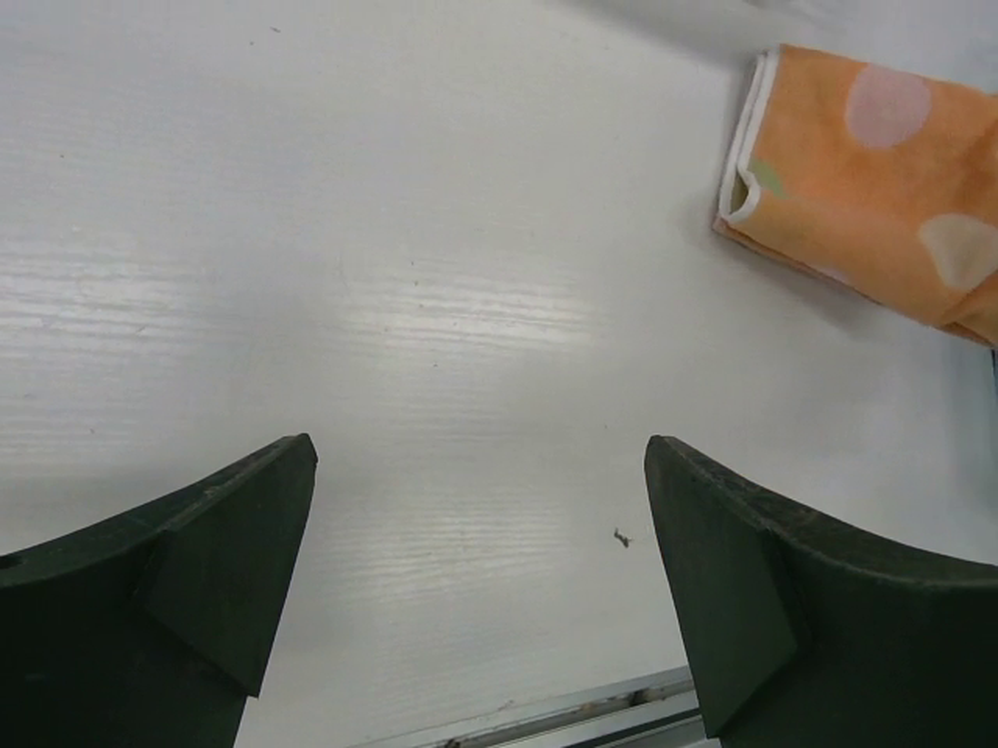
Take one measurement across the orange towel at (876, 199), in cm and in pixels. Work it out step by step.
Physical size ≈ 11.7 cm
Edge pixels: (852, 289), (910, 74)
Size in pixels = √((910 − 852)² + (289 − 74)²) = 223 px
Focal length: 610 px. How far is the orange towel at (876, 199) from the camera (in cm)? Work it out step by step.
Depth = focal length × physical size / size in pixels = 610 × 11.7 / 223 = 32.0 cm
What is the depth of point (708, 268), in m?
0.33
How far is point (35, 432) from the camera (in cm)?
19.4
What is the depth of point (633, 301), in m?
0.30
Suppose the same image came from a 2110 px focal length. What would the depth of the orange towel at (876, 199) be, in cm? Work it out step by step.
Depth = focal length × physical size / size in pixels = 2110 × 11.7 / 223 = 110.7 cm
